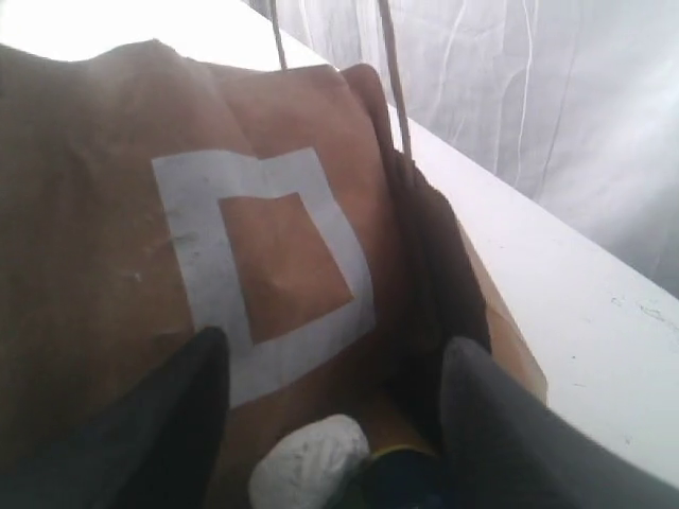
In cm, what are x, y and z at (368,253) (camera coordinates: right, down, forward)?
(1.0, 0.7, 17.2)

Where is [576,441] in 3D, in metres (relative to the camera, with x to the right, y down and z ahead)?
(0.036, 0.031, 0.079)

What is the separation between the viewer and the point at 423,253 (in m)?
0.188

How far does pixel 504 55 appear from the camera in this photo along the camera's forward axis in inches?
24.30

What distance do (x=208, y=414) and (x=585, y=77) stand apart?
545mm

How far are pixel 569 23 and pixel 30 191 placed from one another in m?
0.537

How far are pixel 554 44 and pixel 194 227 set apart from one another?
52.8 centimetres

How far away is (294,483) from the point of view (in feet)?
0.385

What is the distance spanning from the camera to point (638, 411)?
39.3cm

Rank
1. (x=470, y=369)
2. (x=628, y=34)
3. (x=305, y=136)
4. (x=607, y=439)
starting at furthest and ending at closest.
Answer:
(x=628, y=34), (x=607, y=439), (x=305, y=136), (x=470, y=369)

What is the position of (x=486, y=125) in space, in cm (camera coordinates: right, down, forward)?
(19.8, -14.4, 70.3)

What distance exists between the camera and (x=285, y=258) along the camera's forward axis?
0.146m

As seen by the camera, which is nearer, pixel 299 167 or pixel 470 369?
pixel 470 369

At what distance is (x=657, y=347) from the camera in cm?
42.7

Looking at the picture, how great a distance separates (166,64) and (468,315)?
0.112 meters

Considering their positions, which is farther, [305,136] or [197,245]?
[305,136]

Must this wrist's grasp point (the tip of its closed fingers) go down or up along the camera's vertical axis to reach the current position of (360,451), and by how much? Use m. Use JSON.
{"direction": "down", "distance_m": 0.022}

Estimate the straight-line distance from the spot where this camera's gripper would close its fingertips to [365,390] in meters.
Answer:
0.057

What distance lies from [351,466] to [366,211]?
0.265 feet

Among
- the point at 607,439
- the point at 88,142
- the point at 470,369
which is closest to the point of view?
the point at 470,369

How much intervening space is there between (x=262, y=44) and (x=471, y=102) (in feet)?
1.352

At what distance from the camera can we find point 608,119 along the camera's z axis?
528mm

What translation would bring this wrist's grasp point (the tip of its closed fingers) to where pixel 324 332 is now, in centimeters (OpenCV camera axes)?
(-0.4, -0.3, 3.0)

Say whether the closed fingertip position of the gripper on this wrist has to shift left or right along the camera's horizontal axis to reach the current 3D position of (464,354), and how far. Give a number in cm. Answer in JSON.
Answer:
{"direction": "right", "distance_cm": 2.6}

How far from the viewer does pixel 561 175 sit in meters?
0.619

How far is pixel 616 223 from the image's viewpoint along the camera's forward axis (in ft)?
1.887

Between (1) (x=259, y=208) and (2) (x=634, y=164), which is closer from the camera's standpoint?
(1) (x=259, y=208)
